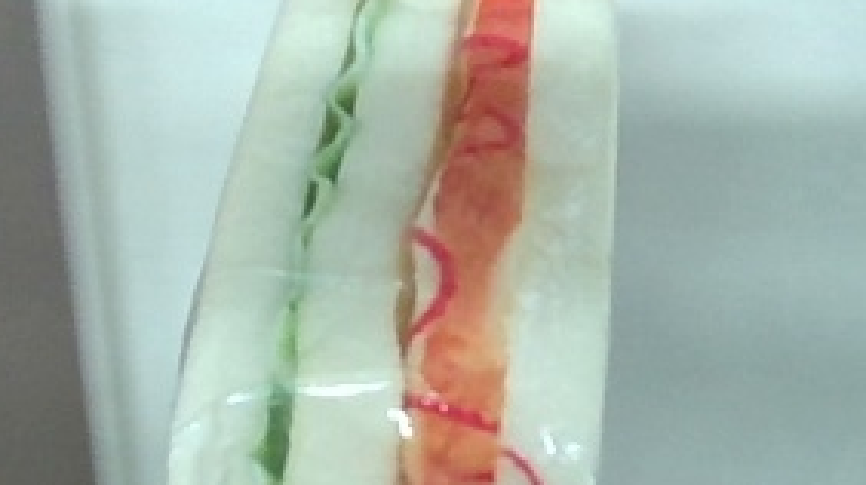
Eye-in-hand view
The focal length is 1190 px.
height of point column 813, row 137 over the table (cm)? Approx. 0.0 cm
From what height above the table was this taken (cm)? Approx. 27.8 cm
